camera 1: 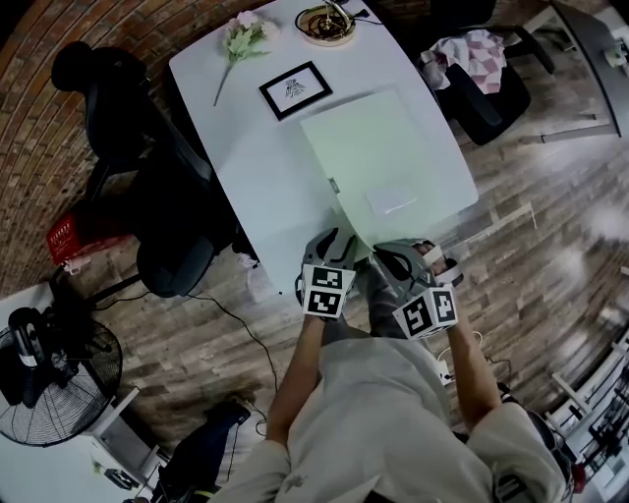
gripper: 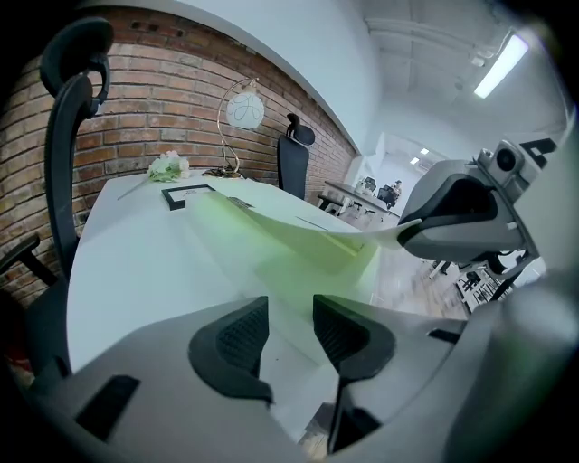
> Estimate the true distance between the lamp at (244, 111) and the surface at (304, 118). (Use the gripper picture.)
870mm
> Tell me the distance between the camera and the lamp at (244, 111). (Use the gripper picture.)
339mm
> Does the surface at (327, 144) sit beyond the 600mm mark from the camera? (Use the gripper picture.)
yes
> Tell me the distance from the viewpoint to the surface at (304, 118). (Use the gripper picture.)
943mm
